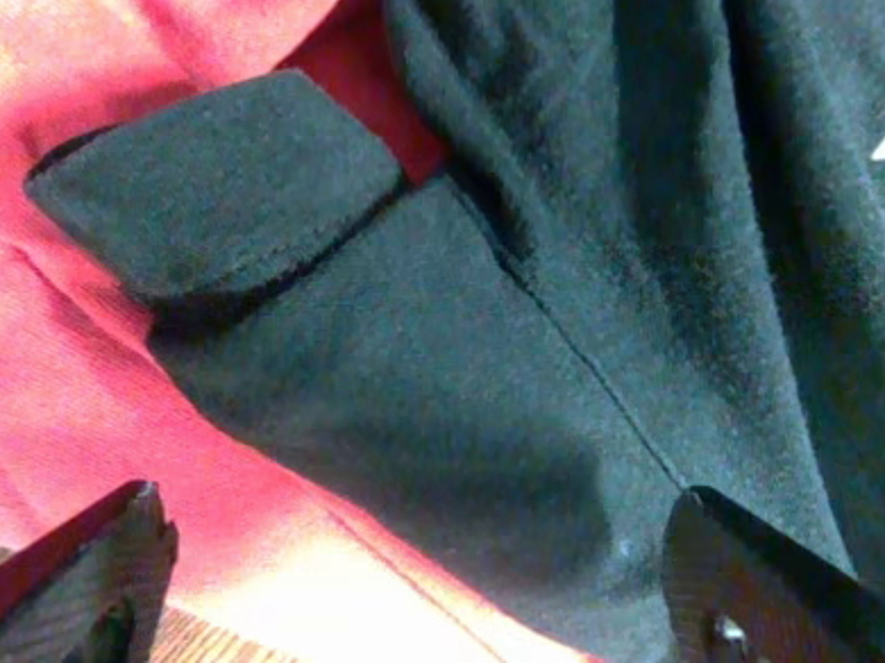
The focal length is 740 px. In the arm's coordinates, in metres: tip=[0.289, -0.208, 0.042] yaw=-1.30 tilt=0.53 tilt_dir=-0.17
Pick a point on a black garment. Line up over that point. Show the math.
Black garment: pixel (554, 323)
Going straight down, the gripper lands at: (395, 497)
Error right in the image ~ 0.024 m
Error up in the image ~ 0.026 m
Image right, in the arm's axes = (cos(yaw), sin(yaw)) = (cos(-1.30), sin(-1.30)) = (0.267, -0.964)
Image up, in the arm's axes = (-sin(yaw), cos(yaw)) = (0.964, 0.267)
Move = error right * image right + error up * image up = 0.024 * (0.267, -0.964) + 0.026 * (0.964, 0.267) = (0.031, -0.016) m
Goal = tip + move = (0.289, -0.208) + (0.031, -0.016) = (0.320, -0.224) m
Distance to move = sqrt(0.031**2 + (-0.016)**2) = 0.035 m
Lined up already (within 0.02 m)? 0.035 >= 0.02, so no
